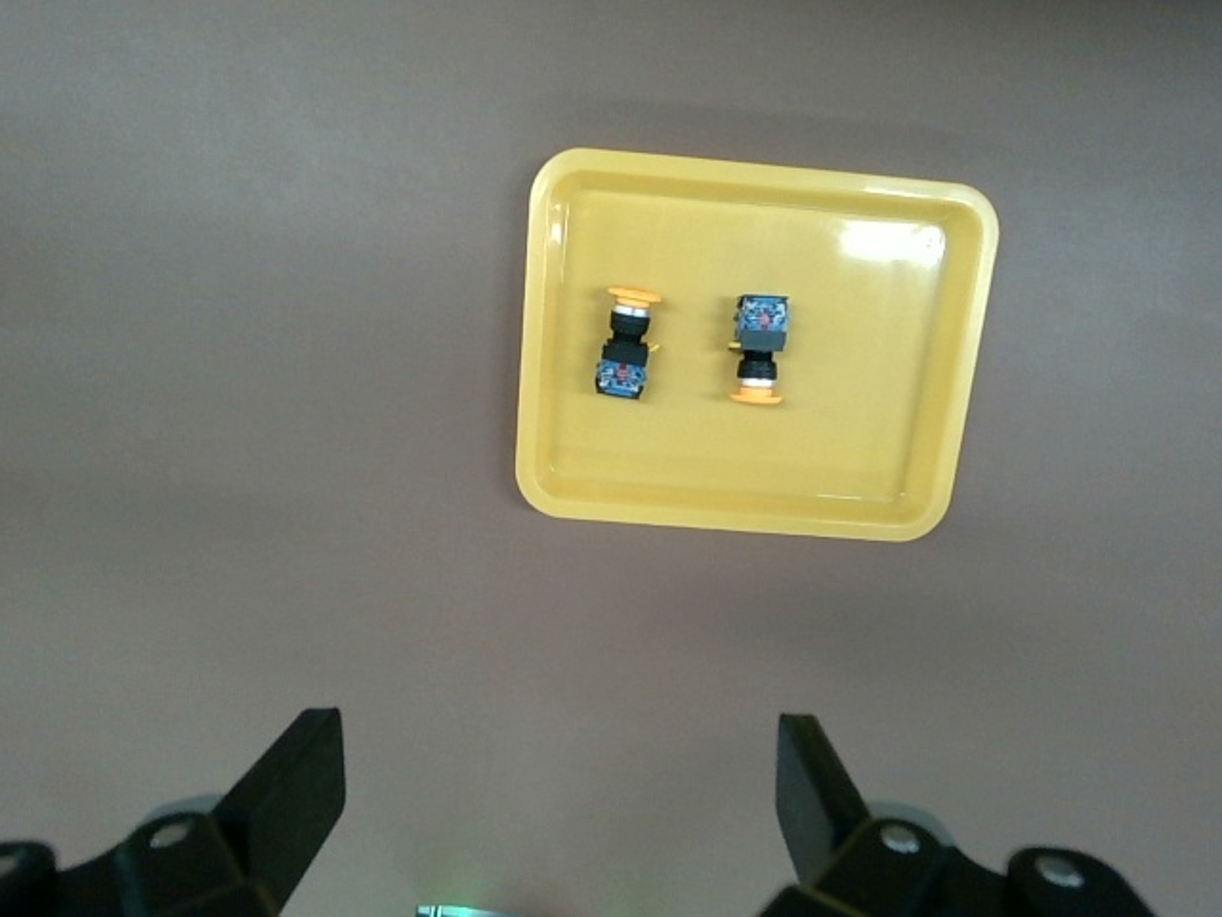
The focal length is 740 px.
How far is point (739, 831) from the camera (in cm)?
65.6
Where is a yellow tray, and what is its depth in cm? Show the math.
Location: (862, 461)
Edges: (525, 329), (974, 364)
Size in pixels = sqrt((974 - 525)^2 + (364 - 329)^2) = 450 px
True size: about 33.4 cm
Distance = focal length * true size / size in pixels = 740 * 33.4 / 450 = 54.9 cm
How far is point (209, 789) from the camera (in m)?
0.637
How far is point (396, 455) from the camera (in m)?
0.576
